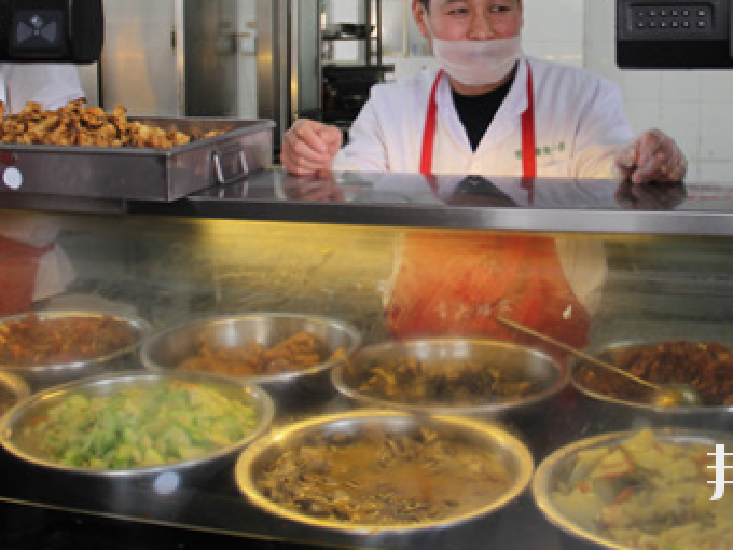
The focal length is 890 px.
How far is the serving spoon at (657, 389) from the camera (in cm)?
161.0
